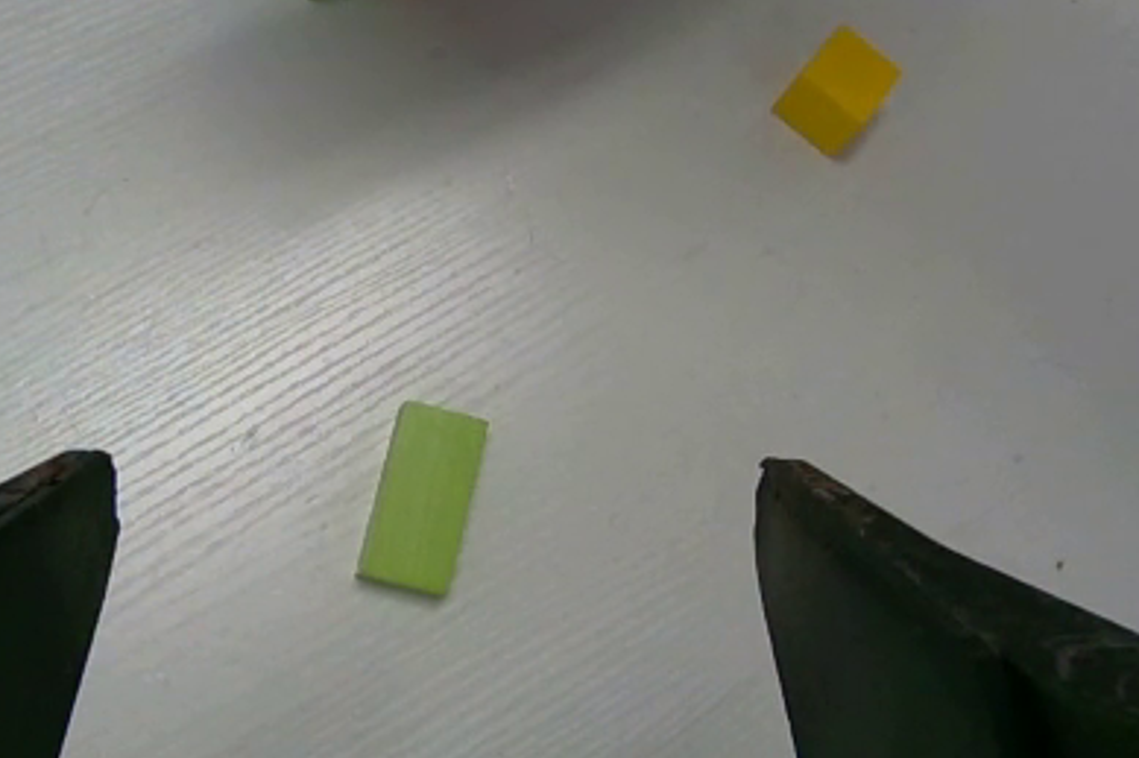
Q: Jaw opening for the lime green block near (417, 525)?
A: 2.5 cm
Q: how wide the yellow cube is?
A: 3.4 cm
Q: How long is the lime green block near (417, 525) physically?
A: 5.0 cm
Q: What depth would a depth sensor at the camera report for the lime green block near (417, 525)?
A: 31.3 cm
